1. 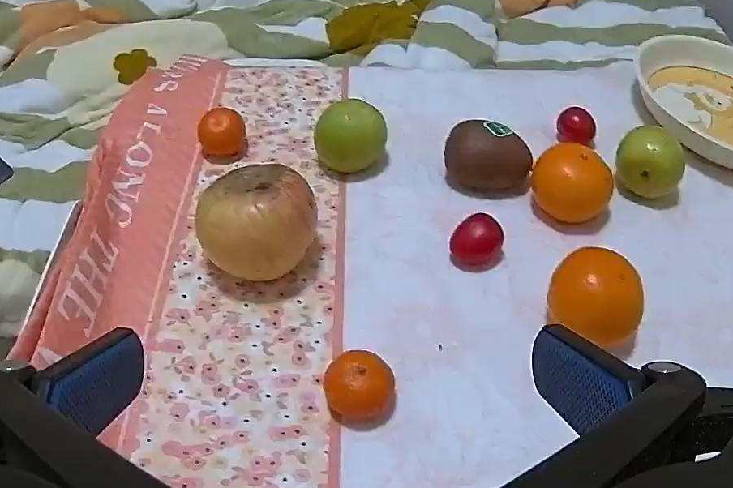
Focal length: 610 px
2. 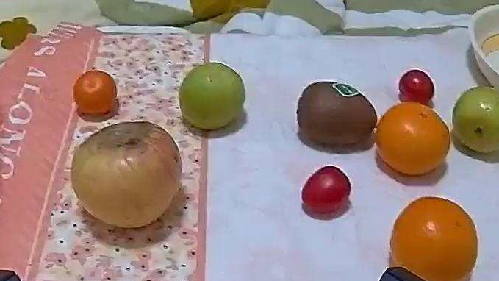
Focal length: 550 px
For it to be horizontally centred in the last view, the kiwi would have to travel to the left.
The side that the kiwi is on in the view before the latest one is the right.
